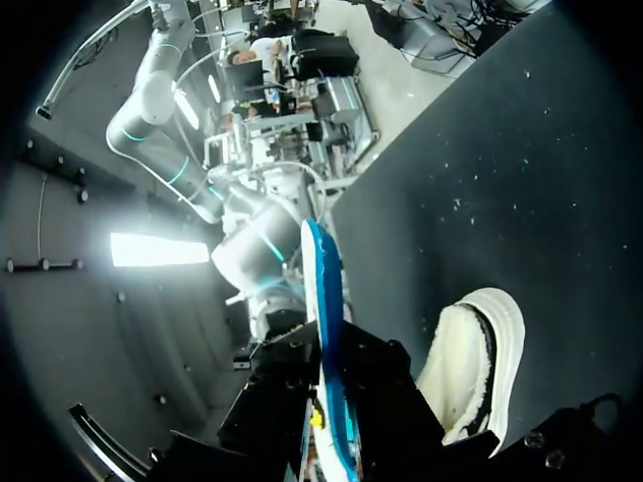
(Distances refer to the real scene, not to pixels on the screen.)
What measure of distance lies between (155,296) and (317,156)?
10.112ft

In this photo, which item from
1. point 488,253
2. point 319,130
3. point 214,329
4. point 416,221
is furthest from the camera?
point 214,329

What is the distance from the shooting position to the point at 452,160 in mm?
164

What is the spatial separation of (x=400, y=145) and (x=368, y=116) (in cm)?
172.0

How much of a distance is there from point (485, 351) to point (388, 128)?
5.493 feet

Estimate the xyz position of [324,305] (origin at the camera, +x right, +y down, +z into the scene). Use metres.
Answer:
(0.001, 0.026, 0.085)

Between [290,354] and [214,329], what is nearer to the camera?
[290,354]

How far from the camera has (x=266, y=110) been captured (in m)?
1.92

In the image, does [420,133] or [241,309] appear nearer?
[420,133]

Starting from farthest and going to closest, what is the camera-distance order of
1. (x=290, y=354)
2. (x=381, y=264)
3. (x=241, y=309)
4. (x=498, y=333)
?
(x=241, y=309), (x=381, y=264), (x=498, y=333), (x=290, y=354)

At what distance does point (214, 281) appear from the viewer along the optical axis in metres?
4.18

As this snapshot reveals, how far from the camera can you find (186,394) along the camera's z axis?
2.12 metres

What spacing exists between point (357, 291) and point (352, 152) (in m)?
1.81

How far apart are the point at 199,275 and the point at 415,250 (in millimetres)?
4240

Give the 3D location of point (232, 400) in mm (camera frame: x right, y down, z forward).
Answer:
(-1603, 2779, 2780)

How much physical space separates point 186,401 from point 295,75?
4316 millimetres

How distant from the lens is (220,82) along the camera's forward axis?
12.527 feet

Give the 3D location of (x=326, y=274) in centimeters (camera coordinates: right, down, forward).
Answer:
(0.2, 1.3, 8.5)

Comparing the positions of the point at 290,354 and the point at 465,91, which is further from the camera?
the point at 465,91

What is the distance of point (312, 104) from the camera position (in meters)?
1.66

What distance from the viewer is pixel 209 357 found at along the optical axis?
10.362 feet

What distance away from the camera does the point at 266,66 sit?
166.1 centimetres

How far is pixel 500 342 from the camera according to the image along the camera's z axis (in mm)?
103
